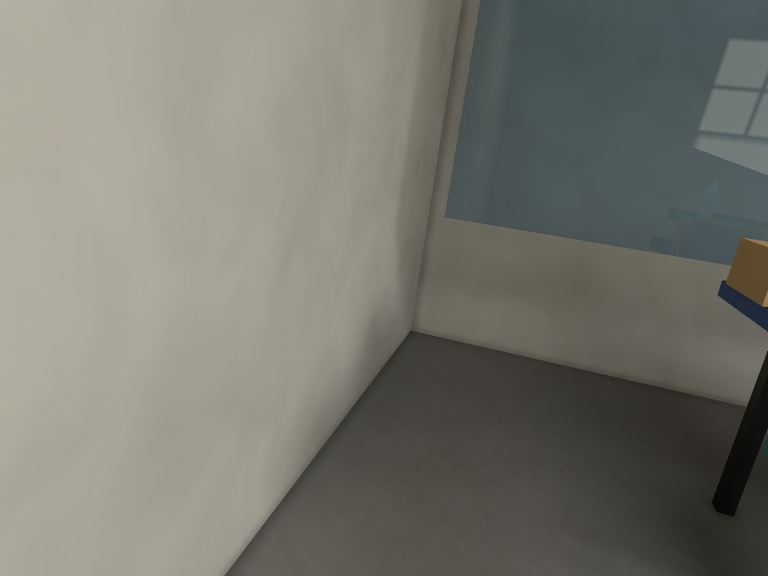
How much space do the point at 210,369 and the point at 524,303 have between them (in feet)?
6.572

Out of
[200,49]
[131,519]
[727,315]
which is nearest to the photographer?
[200,49]

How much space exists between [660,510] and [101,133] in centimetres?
178.5

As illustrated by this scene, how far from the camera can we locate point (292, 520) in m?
1.333

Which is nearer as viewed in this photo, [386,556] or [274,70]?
[274,70]

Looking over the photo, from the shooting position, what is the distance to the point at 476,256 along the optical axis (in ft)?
8.646

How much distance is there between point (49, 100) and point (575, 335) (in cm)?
249.5

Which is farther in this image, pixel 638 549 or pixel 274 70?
pixel 638 549

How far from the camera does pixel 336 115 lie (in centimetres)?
122.9

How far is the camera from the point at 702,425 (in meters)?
2.182

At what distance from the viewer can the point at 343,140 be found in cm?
130.5

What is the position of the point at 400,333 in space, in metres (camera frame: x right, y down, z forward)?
(0.084, 0.232, 2.570)

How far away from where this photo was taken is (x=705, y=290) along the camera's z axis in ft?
7.767

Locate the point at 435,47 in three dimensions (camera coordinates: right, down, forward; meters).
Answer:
(0.211, -0.984, 2.059)

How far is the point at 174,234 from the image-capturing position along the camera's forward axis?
0.744 meters

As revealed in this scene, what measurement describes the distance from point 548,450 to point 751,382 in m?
1.298

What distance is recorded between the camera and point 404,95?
176.5cm

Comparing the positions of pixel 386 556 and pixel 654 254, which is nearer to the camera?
pixel 386 556

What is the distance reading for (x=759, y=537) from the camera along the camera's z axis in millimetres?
1517

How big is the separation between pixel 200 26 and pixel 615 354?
243.6cm

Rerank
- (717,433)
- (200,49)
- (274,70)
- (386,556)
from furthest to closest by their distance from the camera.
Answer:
(717,433) > (386,556) > (274,70) > (200,49)

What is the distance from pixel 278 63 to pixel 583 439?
171.2 cm

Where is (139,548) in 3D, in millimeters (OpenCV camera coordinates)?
(-397, 422, 817)
